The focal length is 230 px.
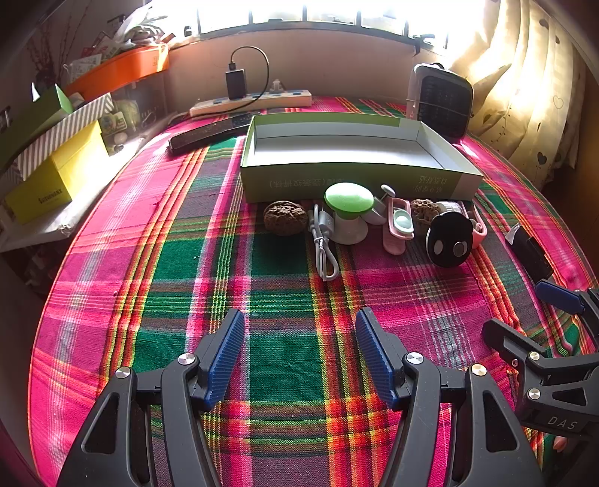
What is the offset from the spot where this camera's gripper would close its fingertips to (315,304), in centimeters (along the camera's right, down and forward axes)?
(0.9, -0.6, 0.1)

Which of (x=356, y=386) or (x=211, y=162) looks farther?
(x=211, y=162)

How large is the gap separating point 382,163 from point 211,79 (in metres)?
0.573

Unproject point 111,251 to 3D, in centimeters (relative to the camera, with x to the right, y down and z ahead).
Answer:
(-17.0, -0.3, 15.8)

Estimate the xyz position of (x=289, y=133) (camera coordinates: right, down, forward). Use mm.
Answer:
(-13, -159, 276)

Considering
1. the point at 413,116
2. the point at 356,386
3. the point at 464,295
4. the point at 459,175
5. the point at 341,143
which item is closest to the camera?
the point at 356,386

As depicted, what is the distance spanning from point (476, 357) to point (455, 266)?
0.071 meters

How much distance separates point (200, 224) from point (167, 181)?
106 millimetres

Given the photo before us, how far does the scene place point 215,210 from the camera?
0.187 m

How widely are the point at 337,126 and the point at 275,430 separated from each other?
320 millimetres

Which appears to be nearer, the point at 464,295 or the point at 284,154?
the point at 464,295

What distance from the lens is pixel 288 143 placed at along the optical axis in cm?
26.4

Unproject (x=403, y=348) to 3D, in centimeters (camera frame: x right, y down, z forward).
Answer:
(4.1, 3.7, 7.8)

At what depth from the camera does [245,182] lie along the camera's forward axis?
0.569 ft

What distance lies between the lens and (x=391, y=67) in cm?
43.2

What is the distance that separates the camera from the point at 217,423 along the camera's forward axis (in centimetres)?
8.7

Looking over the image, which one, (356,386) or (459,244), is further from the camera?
(459,244)

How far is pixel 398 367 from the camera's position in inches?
2.68

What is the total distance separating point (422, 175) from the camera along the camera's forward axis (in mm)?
173

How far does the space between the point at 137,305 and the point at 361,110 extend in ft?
1.620

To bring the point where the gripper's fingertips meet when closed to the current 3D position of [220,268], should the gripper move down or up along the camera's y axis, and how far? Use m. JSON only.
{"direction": "up", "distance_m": 0.025}

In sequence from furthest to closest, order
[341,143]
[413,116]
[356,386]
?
[413,116] > [341,143] > [356,386]

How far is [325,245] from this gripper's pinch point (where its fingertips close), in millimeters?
46

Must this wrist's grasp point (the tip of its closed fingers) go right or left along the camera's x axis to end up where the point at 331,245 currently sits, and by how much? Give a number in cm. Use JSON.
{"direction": "right", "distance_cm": 2.3}

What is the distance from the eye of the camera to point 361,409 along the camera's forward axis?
9.2 centimetres

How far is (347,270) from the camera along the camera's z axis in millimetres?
146

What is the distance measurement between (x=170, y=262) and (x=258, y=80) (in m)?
0.559
